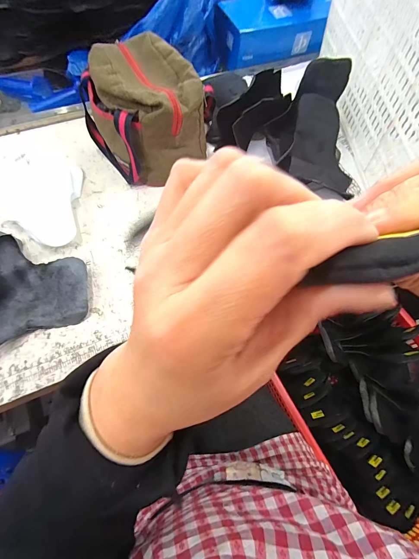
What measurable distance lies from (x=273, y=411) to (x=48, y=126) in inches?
29.07

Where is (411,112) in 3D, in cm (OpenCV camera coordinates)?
(30.8, -25.5, 45.7)

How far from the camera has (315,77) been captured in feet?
1.72

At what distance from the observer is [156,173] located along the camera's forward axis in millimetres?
565

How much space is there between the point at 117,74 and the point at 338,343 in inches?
30.83

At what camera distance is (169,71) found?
0.53 meters

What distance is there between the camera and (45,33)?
2.090ft

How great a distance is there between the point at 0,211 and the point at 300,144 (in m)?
0.56

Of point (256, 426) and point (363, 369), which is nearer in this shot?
point (256, 426)

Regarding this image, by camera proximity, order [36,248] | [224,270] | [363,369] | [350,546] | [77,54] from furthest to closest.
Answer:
[363,369] > [77,54] > [36,248] > [350,546] > [224,270]

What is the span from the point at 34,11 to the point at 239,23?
495mm

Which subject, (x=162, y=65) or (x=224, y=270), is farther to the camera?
(x=162, y=65)

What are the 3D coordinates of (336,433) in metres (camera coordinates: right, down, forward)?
(0.315, 0.382, 0.742)

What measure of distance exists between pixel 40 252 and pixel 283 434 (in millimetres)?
524

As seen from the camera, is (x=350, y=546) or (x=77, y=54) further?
(x=77, y=54)

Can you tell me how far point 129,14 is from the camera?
66.4 cm

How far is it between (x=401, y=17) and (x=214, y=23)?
0.46 m

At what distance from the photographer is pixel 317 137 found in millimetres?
560

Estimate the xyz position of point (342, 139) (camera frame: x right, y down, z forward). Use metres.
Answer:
(0.300, -0.317, 0.677)

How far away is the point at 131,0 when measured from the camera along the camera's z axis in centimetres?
64.5

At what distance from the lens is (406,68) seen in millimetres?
456

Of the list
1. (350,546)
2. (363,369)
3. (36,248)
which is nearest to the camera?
(350,546)

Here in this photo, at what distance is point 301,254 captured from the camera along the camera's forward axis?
0.270ft
